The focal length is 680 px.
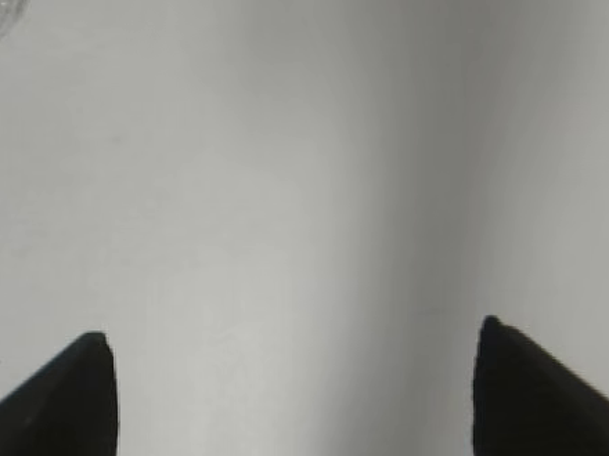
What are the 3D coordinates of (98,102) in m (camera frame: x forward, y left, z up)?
(0.300, 0.090, 0.055)

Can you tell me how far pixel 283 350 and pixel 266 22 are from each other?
0.147 m

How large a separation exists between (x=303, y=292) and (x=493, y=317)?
87 mm

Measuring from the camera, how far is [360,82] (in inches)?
11.62

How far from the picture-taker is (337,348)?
0.315m

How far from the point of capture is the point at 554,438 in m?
0.090

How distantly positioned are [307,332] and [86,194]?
11.9 cm

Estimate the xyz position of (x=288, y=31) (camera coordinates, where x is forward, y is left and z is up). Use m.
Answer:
(0.293, 0.007, 0.085)

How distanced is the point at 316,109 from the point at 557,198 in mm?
112

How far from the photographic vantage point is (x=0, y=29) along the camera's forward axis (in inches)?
11.51

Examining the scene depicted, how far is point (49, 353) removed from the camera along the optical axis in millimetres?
320

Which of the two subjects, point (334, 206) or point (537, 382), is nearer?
point (537, 382)

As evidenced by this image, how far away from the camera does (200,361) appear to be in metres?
0.318

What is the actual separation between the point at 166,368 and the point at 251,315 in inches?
1.88

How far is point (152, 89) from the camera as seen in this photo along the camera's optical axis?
0.298m

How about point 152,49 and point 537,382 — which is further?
point 152,49

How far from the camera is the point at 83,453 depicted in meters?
0.103

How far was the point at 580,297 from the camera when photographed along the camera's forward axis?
0.306m

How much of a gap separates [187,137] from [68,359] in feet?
0.676

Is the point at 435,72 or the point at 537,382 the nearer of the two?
the point at 537,382

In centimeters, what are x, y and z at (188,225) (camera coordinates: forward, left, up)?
(30.7, 5.2, 0.1)
